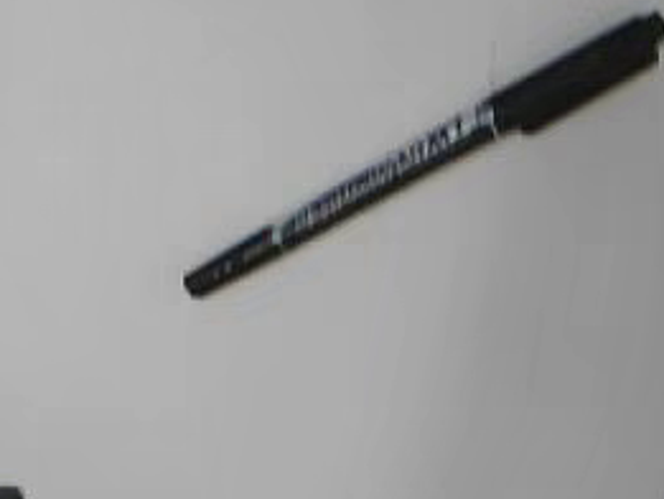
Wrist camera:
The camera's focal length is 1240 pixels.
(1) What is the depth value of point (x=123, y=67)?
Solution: 32.4 cm.
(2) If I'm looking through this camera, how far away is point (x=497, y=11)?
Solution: 32.0 cm.
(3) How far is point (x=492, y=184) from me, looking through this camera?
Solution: 32.7 cm.
